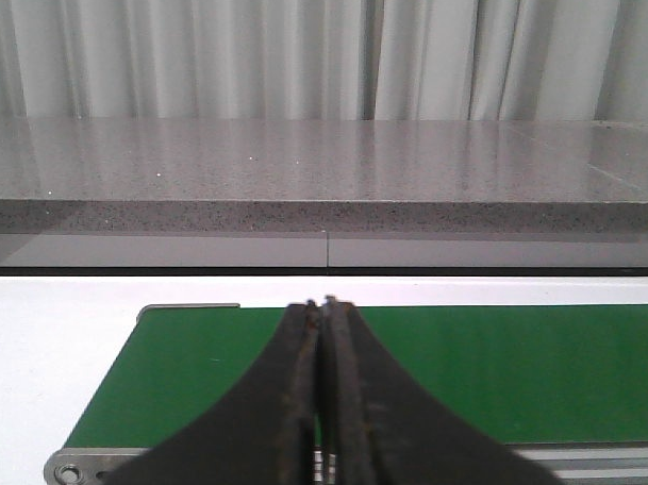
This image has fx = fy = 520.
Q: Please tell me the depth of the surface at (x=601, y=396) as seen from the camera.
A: Close to 32.2 cm.
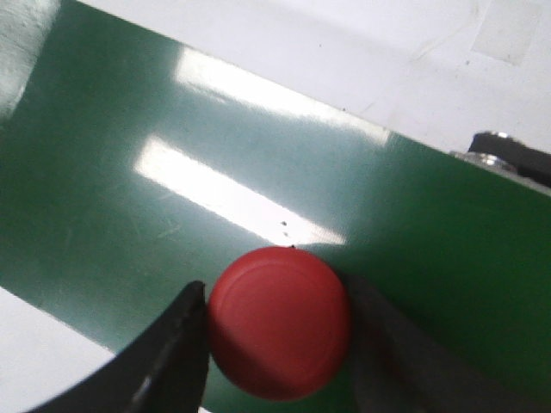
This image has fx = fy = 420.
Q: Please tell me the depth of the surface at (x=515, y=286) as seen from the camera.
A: Close to 17.6 cm.
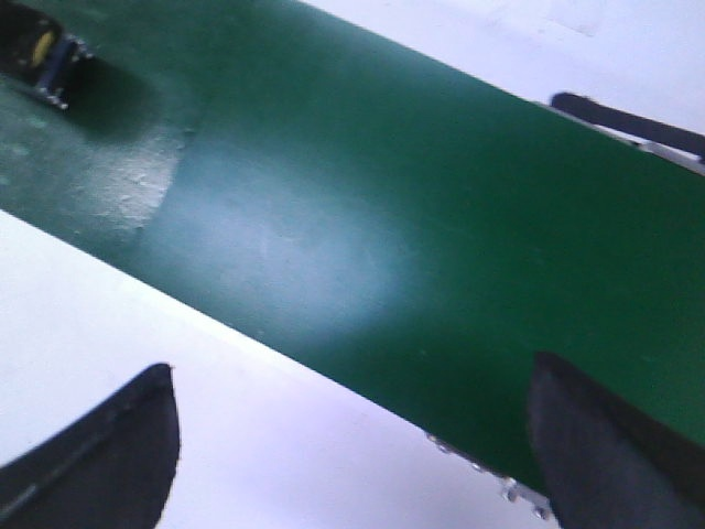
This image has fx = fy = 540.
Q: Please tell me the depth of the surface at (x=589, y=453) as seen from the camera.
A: Close to 9.0 cm.
